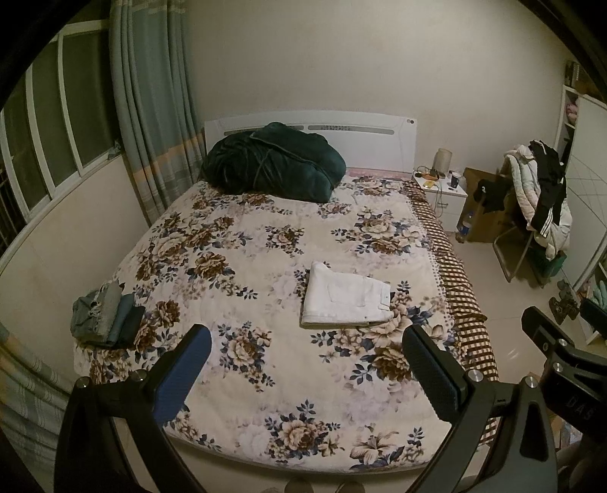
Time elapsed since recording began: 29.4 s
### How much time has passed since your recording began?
29.4 seconds have passed since the recording began.

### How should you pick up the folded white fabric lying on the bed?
Grip it gently through all its layers and lift it slowly so it stays folded.

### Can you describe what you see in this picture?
A bedroom with a large bed that has a bunched-up dark green blanket and folded clothes on it, next to a curtained window, a small white nightstand and a chair piled with clothes.

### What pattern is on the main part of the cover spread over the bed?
Brown flowers with dark leaves

### From the camera, how far is the floral bedspread located at column 242, row 242 in mm? Tell me briefly.
1028 millimeters.

